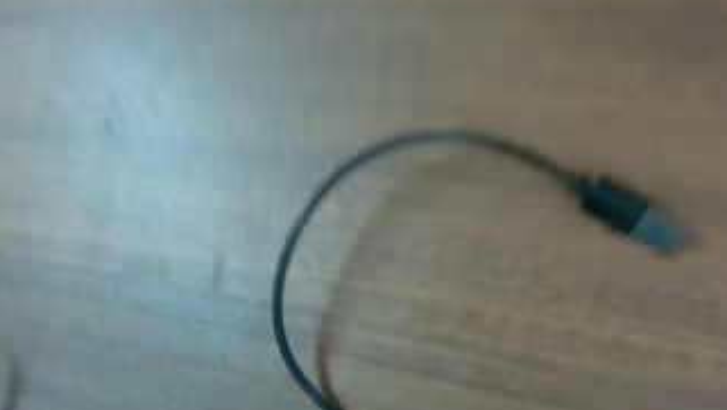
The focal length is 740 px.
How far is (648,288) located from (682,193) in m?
0.032

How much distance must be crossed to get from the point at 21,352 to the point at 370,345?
0.505 feet

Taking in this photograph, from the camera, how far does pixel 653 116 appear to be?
0.822ft

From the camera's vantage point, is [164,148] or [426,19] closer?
[426,19]

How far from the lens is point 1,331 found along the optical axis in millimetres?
305

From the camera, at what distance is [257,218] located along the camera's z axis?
28.1 centimetres

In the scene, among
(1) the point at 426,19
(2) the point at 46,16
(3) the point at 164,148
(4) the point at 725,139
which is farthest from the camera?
(2) the point at 46,16

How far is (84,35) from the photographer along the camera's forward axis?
0.318m

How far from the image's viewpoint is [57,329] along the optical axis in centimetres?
29.8

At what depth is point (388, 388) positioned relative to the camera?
0.259 meters

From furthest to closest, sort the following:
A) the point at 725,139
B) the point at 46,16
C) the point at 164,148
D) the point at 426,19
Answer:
the point at 46,16
the point at 164,148
the point at 426,19
the point at 725,139

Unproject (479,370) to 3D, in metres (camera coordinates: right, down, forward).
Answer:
(0.038, 0.055, 0.252)

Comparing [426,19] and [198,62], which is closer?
[426,19]

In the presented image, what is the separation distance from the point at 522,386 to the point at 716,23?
13.3 centimetres

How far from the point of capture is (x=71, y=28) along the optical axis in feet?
1.052

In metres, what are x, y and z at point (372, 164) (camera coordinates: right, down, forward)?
(0.002, -0.015, 0.273)

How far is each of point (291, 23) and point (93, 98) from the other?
95 millimetres

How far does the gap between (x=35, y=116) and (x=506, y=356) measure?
0.226 metres

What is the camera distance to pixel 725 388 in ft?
0.765

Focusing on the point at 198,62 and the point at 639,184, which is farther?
the point at 198,62

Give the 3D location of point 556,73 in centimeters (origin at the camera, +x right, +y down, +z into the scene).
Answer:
(6.5, -4.5, 26.1)

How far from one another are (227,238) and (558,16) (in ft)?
0.476

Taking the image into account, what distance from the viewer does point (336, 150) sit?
0.277m
